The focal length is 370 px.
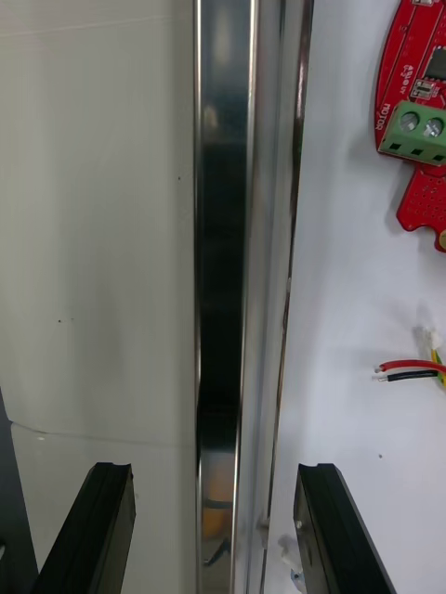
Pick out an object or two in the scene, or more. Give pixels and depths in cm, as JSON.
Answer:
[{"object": "metal tray", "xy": [224, 233], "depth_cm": 7.3}, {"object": "counter", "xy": [92, 233], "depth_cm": 10.9}]

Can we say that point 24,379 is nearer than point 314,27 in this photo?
No

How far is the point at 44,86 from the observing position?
97 mm

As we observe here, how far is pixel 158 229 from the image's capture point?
0.350 feet

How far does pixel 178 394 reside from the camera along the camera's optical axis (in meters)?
0.125

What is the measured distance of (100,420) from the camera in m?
0.132

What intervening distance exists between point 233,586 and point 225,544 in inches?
0.72

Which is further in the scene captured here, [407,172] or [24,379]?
[24,379]

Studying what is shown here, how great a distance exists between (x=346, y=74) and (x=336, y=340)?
71mm

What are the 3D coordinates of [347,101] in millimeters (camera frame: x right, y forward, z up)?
(33, 90, 48)

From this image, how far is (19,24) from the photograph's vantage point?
0.093 metres

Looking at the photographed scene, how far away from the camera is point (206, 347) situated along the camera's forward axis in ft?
0.269

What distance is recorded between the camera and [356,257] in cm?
10.2

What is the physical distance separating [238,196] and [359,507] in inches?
4.83

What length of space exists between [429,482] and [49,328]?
0.457ft

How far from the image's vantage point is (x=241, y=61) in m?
0.063

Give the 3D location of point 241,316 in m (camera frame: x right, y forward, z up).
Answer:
(0.006, 0.079, -0.004)

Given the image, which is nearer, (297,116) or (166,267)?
(297,116)
